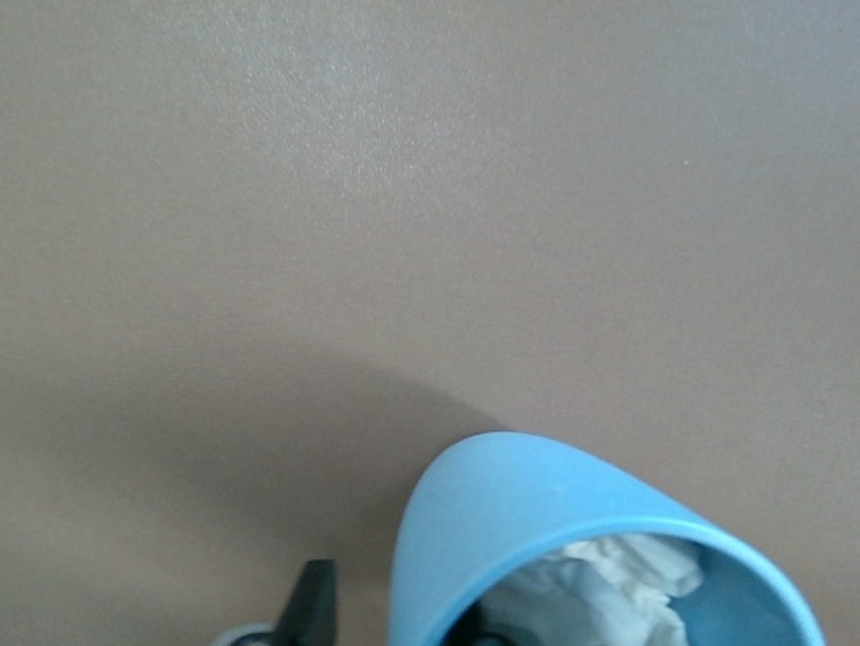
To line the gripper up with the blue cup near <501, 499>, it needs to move 0.027 meters to the right.
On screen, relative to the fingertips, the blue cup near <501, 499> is higher.
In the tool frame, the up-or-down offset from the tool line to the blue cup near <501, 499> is 0.031 meters up.
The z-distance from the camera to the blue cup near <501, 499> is 0.146 meters.
